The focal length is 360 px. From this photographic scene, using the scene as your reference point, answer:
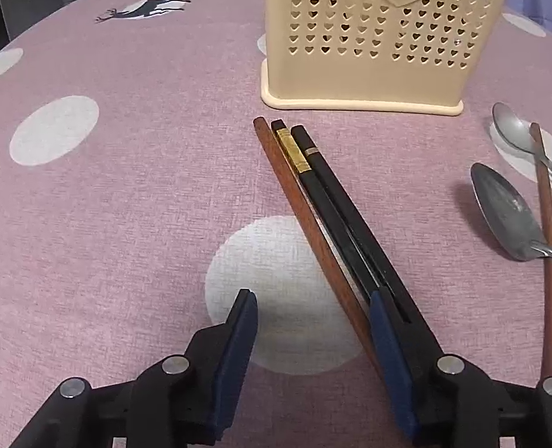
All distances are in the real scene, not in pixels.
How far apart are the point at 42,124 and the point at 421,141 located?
0.245 metres

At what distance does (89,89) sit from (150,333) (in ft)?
0.616

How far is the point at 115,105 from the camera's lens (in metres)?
0.208

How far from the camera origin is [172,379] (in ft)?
0.248

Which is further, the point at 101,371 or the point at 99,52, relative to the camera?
the point at 99,52

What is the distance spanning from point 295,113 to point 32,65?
0.262 metres

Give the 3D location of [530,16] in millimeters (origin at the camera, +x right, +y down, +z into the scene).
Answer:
(542, -451, 534)

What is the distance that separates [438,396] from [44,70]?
0.345 metres

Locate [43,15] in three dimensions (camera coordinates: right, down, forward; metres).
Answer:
(-0.602, -0.502, 0.642)

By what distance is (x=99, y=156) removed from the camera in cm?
18.0

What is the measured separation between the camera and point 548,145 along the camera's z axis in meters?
0.193

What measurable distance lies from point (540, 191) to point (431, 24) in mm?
115

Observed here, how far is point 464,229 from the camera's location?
15.2cm

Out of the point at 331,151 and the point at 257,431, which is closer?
the point at 257,431

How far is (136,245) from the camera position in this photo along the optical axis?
0.484 feet

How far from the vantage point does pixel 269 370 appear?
11.8 centimetres

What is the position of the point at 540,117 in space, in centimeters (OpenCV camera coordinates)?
(20.4, -8.2, 21.4)

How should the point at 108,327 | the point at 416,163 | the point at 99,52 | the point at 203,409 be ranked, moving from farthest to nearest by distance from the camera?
the point at 99,52
the point at 416,163
the point at 108,327
the point at 203,409

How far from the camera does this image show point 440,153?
0.599 feet

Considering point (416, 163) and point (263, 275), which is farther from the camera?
point (416, 163)

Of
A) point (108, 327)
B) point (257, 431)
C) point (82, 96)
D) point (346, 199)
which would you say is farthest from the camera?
point (82, 96)

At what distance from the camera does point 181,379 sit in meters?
0.076

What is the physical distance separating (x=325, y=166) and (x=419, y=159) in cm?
5.5
